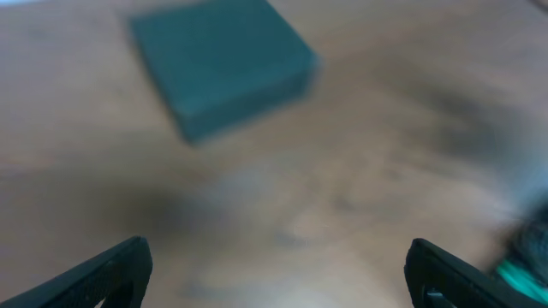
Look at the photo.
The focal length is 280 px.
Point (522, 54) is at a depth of twenty-four inches.
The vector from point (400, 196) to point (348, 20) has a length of fifteen inches.
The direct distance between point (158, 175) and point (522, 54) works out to thirty inches.
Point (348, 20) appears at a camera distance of twenty-two inches.
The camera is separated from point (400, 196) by fifteen inches.
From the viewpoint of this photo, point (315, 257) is thirteen inches away.
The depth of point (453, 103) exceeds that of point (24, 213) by seven inches.
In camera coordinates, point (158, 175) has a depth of fourteen inches.
